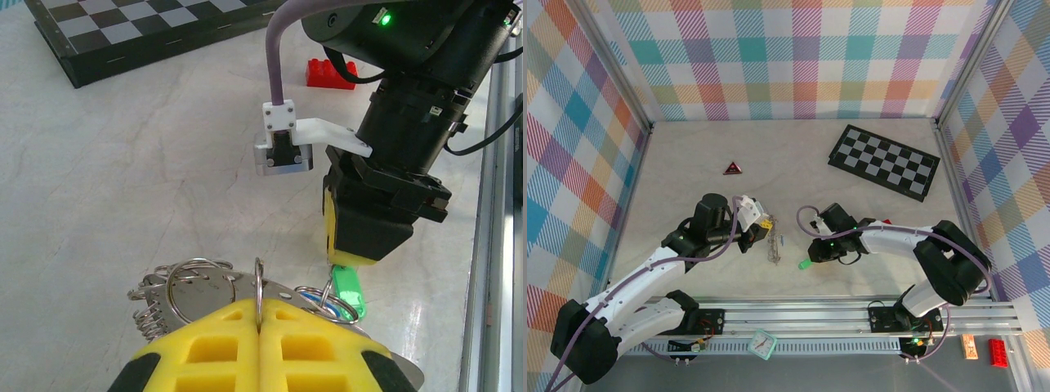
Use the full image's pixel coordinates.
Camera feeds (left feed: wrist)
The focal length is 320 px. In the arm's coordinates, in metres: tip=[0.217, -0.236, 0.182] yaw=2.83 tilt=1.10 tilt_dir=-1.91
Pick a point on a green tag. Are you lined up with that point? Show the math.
Green tag: at (347, 290)
Where the gripper would land if it went straight down: (246, 387)
Error right in the image ≈ 0.081 m
Error up in the image ≈ 0.069 m
Image right, in the arm's axes = (cos(yaw), sin(yaw)) = (cos(2.83), sin(2.83)) = (-0.952, 0.307)
Image up, in the arm's axes = (-sin(yaw), cos(yaw)) = (-0.307, -0.952)
Move = error right * image right + error up * image up = 0.081 * (-0.952, 0.307) + 0.069 * (-0.307, -0.952) = (-0.098, -0.041) m
Goal = tip + move = (0.217, -0.236) + (-0.098, -0.041) = (0.119, -0.277) m
Length of the move = sqrt((-0.098)^2 + (-0.041)^2) = 0.106 m
Lined up (within 0.02 m)? 0.106 >= 0.02, so no
